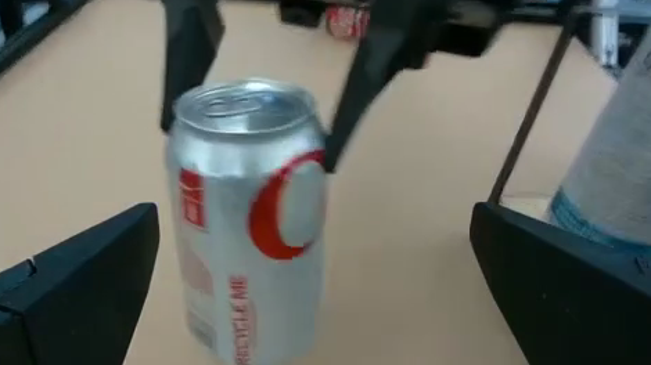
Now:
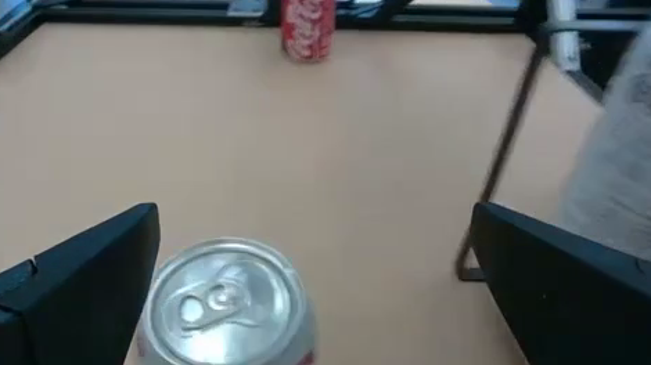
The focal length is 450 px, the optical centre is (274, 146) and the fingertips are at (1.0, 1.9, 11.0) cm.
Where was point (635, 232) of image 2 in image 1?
[636, 188]
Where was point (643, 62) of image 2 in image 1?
out of view
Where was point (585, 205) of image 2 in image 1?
[594, 163]
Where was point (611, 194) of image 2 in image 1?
[617, 154]
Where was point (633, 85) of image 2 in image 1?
[641, 61]
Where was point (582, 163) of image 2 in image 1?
[594, 129]
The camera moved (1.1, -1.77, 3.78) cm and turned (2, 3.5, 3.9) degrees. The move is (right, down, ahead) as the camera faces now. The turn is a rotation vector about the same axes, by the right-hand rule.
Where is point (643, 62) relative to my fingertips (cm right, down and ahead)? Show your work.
Match in image 1: out of view, so can't triangulate
Depth by eye ≈ 16.1 cm
Right of the camera ≈ 13.4 cm
Down from the camera ≈ -3.0 cm
Offset = (right, down, depth) − fingertips = (13.4, -3.0, 16.1) − (1.0, 1.9, 11.0) = (12.4, -4.9, 5.1) cm
Between the fingers? no
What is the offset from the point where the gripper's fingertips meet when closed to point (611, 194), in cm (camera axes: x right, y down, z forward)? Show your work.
Match in image 1: (617, 154)
Lens distortion: small
Without the rotation = (617, 154) rotated by (-2, -3.5, -3.9) degrees = (576, 148)
Shift in y = 148 − 194 = -46 px
Pixels from centre = 148 − 146 = 2 px
Depth = (focal length × move down − pixels from centre × move ahead) ÷ shift = (450 × (-1.77) − 2 × 3.78) ÷ (-46) = (-796.5 − 7.56) ÷ (-46) = -804.06 ÷ (-46) = 17.5 cm
Right of the camera ≈ 13.3 cm
Down from the camera ≈ 1.9 cm
Offset = (right, down, depth) − fingertips = (13.3, 1.9, 17.5) − (1.0, 1.9, 11.0) = (12.3, 0.0, 6.5) cm
Between the fingers? no
